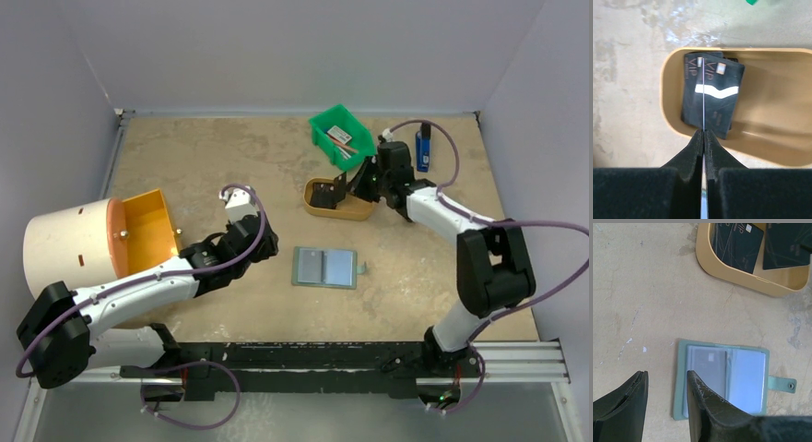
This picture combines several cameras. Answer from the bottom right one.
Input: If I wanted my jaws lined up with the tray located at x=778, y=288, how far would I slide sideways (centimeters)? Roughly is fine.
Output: Approximately 16 centimeters right.
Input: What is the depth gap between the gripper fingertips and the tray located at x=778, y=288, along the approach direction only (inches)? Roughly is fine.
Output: About 7 inches, forward only.
